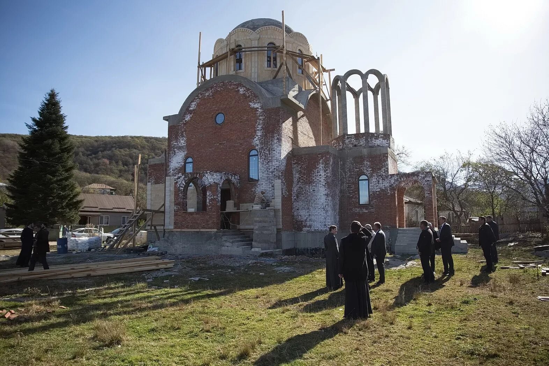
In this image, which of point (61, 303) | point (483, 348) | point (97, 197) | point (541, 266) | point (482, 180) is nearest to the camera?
point (483, 348)

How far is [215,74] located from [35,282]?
17007mm

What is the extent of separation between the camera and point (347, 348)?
4926 mm

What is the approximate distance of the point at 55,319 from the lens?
20.6 ft

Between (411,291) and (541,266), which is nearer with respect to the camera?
(411,291)

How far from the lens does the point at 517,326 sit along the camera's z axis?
555 cm

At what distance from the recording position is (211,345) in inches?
201

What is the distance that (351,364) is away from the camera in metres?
4.41

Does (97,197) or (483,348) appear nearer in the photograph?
(483,348)

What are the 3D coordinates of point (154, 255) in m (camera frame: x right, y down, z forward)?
(-5.40, 3.24, 16.84)

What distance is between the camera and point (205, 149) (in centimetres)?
1941

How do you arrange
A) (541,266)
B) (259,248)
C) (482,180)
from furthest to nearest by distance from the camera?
(482,180), (259,248), (541,266)

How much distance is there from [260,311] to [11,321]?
411 centimetres

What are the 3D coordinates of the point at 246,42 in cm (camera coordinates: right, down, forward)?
(-172, -862, 2294)

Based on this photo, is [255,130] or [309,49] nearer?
[255,130]

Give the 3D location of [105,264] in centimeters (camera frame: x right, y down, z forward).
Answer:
(-526, 256, 1172)

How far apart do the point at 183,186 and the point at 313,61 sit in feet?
39.7

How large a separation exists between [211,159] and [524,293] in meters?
14.6

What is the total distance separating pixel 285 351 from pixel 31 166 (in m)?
32.6

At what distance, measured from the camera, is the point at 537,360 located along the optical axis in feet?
14.1

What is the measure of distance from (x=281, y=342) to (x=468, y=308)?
368 cm

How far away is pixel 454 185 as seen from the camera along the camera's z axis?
1323 inches

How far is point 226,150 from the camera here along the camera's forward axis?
18.9 metres
